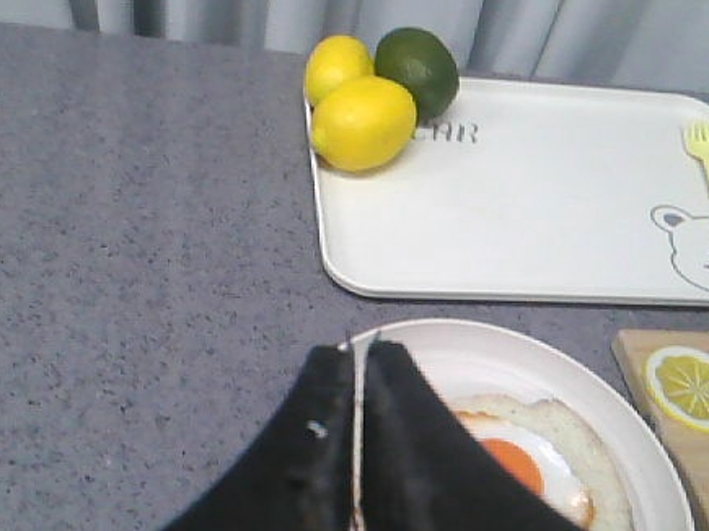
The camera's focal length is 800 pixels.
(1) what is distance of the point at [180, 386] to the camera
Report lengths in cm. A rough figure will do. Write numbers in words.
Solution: Forty-two centimetres.
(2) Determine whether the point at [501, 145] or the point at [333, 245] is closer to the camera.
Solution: The point at [333, 245].
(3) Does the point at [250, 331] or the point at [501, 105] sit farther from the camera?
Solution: The point at [501, 105].
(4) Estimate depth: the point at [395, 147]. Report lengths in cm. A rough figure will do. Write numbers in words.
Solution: Fifty-seven centimetres.
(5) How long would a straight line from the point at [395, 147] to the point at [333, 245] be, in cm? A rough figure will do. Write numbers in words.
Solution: Ten centimetres.
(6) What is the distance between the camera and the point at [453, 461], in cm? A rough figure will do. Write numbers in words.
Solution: Eight centimetres.
